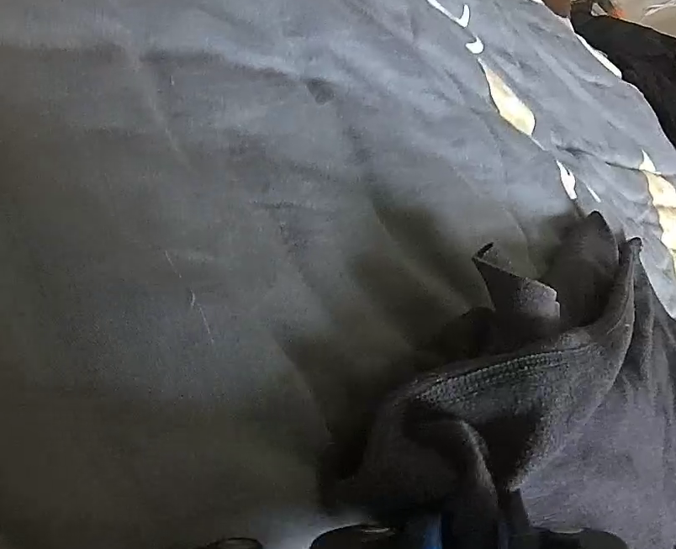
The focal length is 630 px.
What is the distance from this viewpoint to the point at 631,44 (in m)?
1.226

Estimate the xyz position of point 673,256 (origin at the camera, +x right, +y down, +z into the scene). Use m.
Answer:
(0.343, -0.026, 0.584)

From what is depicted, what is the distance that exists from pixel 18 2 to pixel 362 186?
0.117 metres

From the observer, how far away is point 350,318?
0.162m

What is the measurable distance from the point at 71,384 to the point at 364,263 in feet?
0.314

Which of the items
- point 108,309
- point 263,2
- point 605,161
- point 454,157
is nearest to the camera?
point 108,309

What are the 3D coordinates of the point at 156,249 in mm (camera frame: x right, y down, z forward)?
(-38, -6, 129)

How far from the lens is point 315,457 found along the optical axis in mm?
131

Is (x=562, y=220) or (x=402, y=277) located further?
(x=562, y=220)

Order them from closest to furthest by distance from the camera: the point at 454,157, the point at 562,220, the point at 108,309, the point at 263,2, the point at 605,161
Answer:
the point at 108,309
the point at 263,2
the point at 454,157
the point at 562,220
the point at 605,161

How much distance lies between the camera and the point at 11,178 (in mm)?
110

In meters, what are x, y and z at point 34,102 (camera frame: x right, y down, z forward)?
(-0.066, -0.038, 0.121)

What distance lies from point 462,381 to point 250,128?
8.9 centimetres

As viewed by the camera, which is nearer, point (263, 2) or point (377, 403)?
point (377, 403)

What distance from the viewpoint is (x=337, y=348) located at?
0.502ft

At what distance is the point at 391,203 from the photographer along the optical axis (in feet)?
0.663

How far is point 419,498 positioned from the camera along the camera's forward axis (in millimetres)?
123

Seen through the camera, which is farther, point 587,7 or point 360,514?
point 587,7

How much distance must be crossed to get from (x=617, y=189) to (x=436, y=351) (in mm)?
393

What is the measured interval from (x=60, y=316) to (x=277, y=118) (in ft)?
0.316

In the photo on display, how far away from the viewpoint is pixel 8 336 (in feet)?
0.317

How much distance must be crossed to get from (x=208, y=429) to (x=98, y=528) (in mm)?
31

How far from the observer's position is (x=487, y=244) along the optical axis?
233mm
